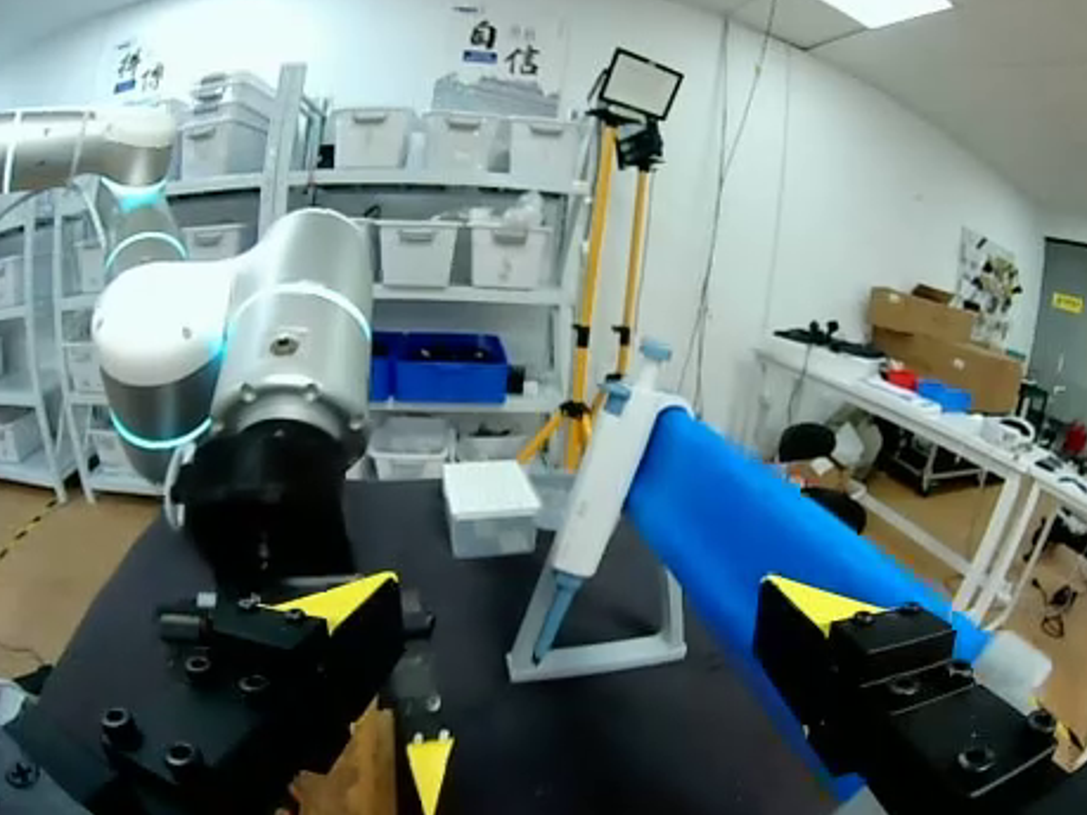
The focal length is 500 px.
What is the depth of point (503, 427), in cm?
232.6
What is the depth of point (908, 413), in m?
1.536
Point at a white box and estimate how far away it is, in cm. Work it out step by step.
Location: (491, 498)
Edge pixels: (448, 513), (537, 504)
Span in the image = √((537 − 448)² + (513 − 504)²) = 89 px
Actual span ≈ 10.3 cm
Distance from the camera = focal length × actual span ÷ span in the image = 500 × 10.3 ÷ 89 = 57.9 cm
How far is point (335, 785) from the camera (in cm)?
18.6
